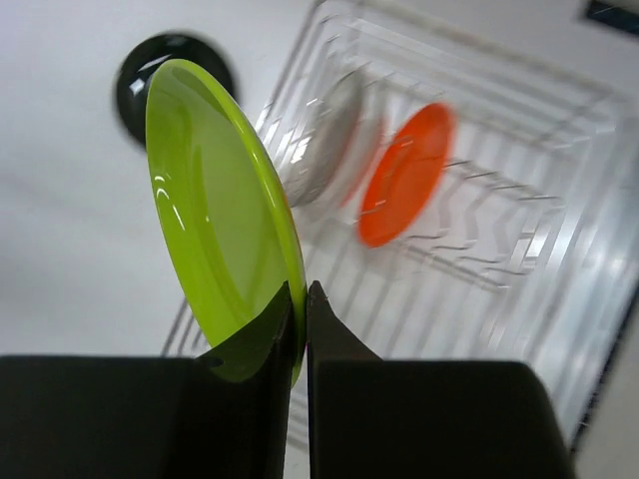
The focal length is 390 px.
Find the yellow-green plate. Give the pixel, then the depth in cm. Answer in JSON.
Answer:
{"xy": [215, 215], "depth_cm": 21.2}

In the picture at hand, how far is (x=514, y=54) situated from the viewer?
0.454 meters

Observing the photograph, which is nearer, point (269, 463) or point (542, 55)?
point (269, 463)

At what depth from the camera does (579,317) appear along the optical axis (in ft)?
1.496

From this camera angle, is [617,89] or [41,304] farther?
[41,304]

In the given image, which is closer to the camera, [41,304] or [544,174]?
[544,174]

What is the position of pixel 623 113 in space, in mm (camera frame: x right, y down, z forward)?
(351, -153, 447)

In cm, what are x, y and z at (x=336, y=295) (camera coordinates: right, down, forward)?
(2.0, 5.9, 46.0)

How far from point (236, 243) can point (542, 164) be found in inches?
15.73

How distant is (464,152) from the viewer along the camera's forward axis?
0.455 meters

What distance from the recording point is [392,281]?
17.98 inches

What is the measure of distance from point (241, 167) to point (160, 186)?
72 millimetres

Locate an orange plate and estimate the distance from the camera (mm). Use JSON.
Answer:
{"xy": [404, 175], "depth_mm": 377}

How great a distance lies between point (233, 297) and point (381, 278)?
10.60 inches

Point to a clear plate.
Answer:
[329, 145]

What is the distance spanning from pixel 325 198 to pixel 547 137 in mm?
287

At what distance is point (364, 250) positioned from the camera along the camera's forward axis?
0.459 m

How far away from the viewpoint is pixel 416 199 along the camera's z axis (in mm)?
329

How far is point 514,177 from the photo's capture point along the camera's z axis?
45.1 cm

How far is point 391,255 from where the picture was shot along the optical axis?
1.501 feet
